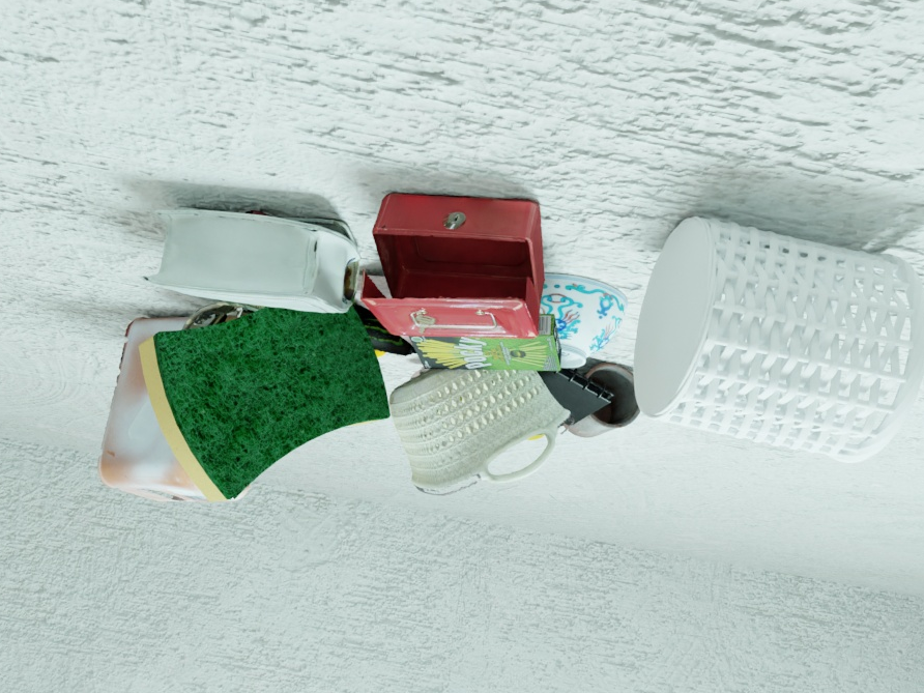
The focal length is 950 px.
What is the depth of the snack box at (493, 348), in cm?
98.7
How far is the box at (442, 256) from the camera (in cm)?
91.0
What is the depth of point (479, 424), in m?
1.054
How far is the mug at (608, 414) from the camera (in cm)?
133.1
